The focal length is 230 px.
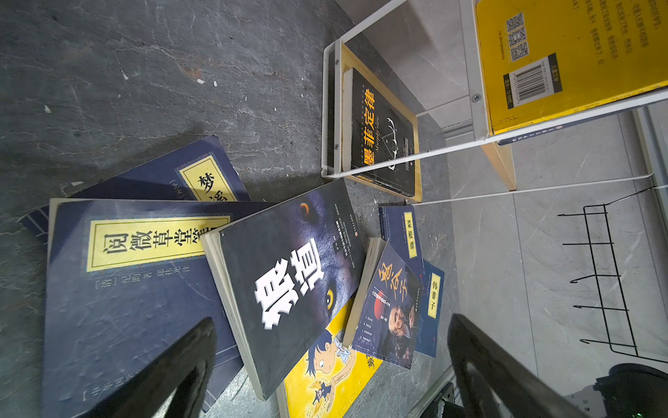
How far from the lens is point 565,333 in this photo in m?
0.649

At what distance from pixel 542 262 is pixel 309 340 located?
31.43 inches

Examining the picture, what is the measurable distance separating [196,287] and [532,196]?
36.62 inches

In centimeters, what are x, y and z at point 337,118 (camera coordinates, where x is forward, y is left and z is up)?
(33.6, -0.5, 10.8)

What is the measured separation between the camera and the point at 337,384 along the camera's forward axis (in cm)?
29.9

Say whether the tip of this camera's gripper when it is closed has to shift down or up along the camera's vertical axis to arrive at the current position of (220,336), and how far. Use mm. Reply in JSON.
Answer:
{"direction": "down", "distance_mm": 58}

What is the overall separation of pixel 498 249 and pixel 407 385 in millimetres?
549

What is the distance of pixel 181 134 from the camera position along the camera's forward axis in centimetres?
21.2

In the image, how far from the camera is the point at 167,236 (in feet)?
0.572

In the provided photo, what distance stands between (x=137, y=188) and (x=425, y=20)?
1.893 ft

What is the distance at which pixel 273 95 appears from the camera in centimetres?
29.6

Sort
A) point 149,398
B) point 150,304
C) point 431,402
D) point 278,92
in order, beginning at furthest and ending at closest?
point 431,402 > point 278,92 > point 150,304 > point 149,398

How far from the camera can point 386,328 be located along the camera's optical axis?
1.240ft

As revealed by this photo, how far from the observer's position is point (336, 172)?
324mm

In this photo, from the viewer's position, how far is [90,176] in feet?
0.541

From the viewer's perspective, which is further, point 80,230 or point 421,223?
point 421,223

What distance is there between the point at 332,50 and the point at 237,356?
0.400 m

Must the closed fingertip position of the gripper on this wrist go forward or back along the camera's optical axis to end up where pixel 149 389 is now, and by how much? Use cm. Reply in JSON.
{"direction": "back", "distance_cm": 3.1}

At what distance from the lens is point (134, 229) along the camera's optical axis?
0.158m

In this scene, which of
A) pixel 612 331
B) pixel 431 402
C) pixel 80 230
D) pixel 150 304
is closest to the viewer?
pixel 80 230

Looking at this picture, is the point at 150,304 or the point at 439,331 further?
the point at 439,331

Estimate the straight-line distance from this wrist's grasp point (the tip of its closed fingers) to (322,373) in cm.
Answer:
23.6

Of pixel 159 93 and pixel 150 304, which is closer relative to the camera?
pixel 150 304

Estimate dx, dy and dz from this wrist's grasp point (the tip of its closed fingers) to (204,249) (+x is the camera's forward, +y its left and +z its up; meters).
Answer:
(0.100, 0.106, 0.011)

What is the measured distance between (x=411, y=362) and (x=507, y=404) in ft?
1.471

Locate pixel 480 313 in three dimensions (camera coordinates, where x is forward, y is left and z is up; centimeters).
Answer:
(78.7, -49.7, -36.3)

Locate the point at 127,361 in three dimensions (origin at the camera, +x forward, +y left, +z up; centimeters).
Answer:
(15.4, 13.6, -10.1)
